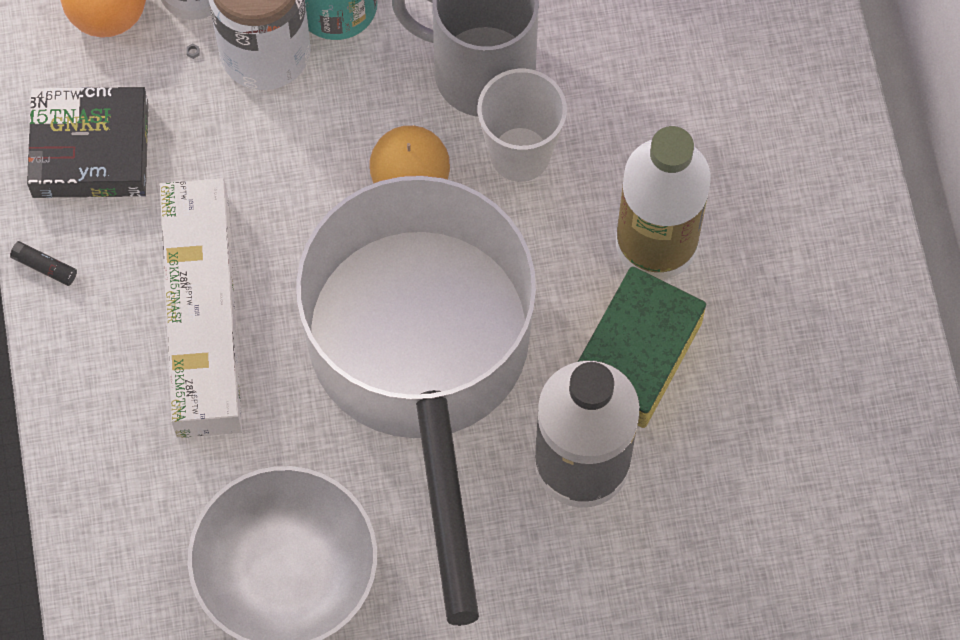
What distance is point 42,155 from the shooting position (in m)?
2.035

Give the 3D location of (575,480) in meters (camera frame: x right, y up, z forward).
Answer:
(0.067, -0.113, 1.910)

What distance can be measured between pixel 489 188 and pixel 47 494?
1.319ft

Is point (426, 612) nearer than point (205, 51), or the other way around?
point (426, 612)

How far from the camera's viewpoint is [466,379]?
78.68 inches

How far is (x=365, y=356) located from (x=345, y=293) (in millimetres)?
52

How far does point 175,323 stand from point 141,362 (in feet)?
0.165

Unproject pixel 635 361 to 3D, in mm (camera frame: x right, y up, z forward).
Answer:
(112, -30, 1966)

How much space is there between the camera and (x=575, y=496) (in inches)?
76.55

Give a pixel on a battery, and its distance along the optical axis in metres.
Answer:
(43, 263), 2.020 metres

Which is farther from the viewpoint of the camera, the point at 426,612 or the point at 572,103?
the point at 572,103

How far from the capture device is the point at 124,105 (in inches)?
80.70

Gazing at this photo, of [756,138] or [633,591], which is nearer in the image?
[633,591]

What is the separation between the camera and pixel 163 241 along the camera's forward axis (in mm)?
2000

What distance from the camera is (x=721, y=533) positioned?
1.961 metres

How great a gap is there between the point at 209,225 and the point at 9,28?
9.76 inches

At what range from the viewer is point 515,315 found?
2.017 m

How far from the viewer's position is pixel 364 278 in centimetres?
202.7

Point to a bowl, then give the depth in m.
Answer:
(282, 555), 1.950 m
